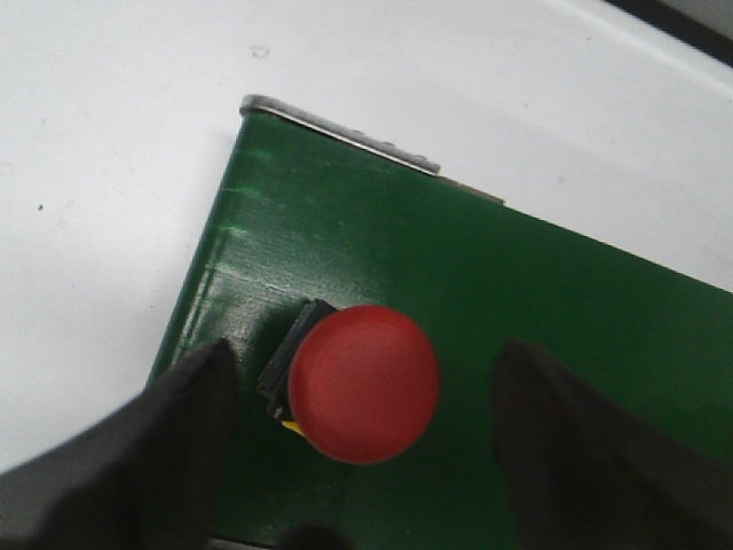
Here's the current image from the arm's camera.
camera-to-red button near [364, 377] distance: 6 inches.
